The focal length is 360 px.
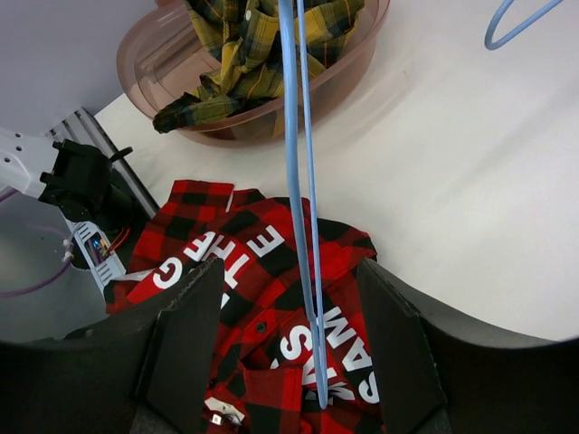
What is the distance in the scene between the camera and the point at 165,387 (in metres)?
0.08

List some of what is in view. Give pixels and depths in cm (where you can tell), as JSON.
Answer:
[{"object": "blue hanger", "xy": [289, 136]}, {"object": "tub", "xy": [154, 63], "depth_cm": 63.6}]

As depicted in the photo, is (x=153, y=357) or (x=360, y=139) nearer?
(x=153, y=357)

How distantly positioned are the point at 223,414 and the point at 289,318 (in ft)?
0.43

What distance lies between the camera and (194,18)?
0.52m

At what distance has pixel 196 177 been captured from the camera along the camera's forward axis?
564 mm

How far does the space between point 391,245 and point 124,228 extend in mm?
394

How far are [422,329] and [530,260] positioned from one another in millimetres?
398

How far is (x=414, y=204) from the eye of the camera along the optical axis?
18.02 inches

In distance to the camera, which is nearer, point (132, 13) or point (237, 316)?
point (237, 316)

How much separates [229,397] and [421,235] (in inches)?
11.51

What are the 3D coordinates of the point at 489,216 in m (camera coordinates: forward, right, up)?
(0.429, 0.240, 0.005)

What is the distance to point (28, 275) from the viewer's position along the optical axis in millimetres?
560

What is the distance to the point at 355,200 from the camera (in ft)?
1.57

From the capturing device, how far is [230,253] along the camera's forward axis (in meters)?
0.40

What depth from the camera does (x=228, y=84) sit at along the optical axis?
1.555 feet

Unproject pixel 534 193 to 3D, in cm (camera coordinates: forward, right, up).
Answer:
(42.7, 29.4, 3.3)

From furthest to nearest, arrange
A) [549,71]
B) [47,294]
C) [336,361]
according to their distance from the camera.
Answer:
[47,294], [549,71], [336,361]
